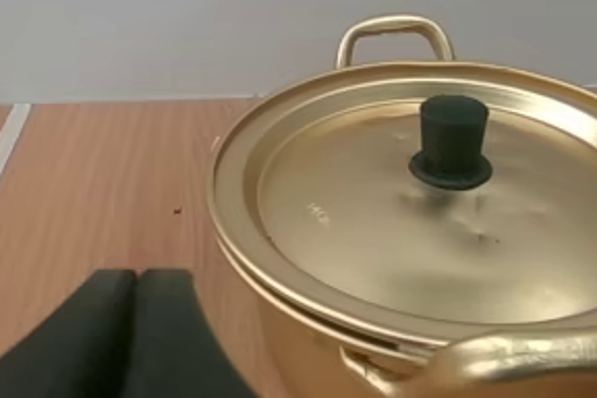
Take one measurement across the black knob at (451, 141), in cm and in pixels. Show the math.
Physical span ≈ 3.1 cm
Edge pixels: (451, 96), (451, 189)
Span in the image = 189 − 96 = 93 px
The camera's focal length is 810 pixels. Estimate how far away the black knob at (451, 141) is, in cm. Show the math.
Distance = focal length × physical span ÷ span in the image = 810 × 3.1 ÷ 93 = 27.0 cm
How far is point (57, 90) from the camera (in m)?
0.502
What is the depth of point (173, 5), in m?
0.471
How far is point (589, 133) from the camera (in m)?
0.305
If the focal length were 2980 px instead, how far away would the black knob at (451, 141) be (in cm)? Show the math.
Distance = focal length × physical span ÷ span in the image = 2980 × 3.1 ÷ 93 = 99.3 cm
